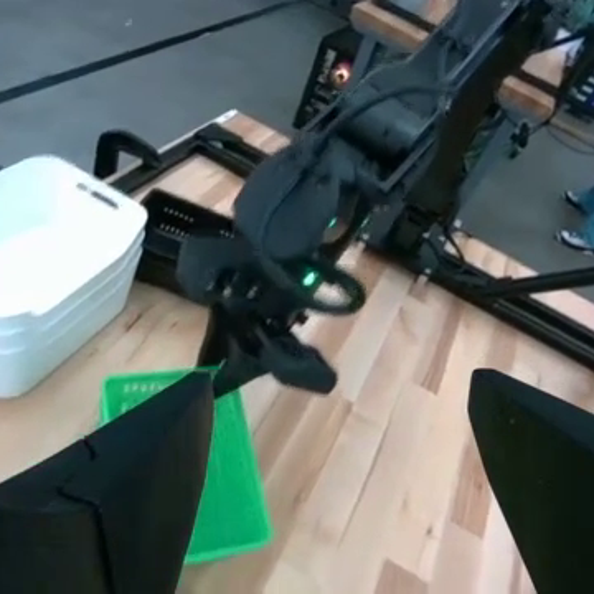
distance from fingertips to the green basket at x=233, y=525 = 35.3 cm
